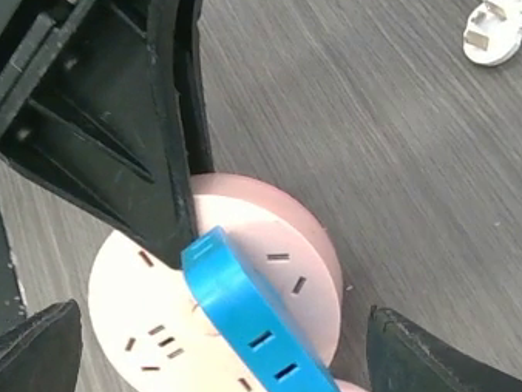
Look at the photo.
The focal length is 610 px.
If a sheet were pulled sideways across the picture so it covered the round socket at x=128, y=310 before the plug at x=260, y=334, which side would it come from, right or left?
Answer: Left
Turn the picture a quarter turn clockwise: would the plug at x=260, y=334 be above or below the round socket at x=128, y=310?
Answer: Below
